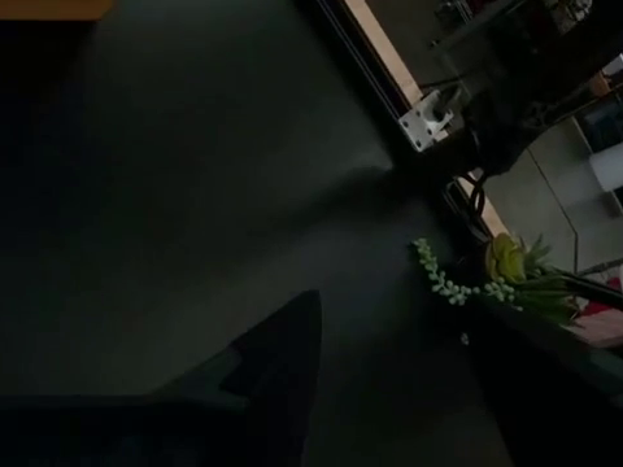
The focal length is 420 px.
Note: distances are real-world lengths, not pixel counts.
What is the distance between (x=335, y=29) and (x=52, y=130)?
14.46 inches

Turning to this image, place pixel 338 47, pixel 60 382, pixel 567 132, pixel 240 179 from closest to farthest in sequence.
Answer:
1. pixel 60 382
2. pixel 240 179
3. pixel 338 47
4. pixel 567 132

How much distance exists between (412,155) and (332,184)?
0.165 meters

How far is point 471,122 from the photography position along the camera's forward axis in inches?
19.99

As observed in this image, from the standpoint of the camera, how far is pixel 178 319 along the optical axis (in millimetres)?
271

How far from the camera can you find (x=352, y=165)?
460 mm

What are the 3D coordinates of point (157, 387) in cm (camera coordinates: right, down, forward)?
(-8.7, 8.8, 24.9)

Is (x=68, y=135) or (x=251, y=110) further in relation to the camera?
(x=251, y=110)

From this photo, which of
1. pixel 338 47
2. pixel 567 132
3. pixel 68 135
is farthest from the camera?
pixel 567 132

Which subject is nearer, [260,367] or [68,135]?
[260,367]

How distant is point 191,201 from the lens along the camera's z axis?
309 mm

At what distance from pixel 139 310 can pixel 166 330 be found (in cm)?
2.0

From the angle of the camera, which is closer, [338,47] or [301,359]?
[301,359]

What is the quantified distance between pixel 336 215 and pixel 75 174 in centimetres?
22.2

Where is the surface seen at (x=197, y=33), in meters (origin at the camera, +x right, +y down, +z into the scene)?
(-0.097, -0.174, 0.376)

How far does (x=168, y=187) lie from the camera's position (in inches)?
11.84

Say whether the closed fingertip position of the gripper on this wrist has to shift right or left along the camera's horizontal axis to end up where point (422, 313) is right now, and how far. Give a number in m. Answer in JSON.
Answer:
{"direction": "right", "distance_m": 0.099}

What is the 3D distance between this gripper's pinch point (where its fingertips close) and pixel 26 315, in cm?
19.9

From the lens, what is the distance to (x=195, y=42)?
36.9 centimetres

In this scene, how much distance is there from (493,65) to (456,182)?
3.107 m

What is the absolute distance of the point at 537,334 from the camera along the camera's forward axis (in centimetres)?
7.4

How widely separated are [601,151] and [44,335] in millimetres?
5479

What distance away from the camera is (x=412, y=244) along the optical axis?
0.480 metres

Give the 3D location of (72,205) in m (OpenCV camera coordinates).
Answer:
(-0.137, -0.016, 0.256)

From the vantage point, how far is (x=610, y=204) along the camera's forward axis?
4.735 m

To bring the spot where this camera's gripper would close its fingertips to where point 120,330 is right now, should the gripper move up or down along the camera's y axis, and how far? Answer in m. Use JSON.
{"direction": "down", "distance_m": 0.034}

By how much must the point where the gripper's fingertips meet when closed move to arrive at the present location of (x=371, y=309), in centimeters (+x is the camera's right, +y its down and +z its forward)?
(3.7, 5.2, 28.7)
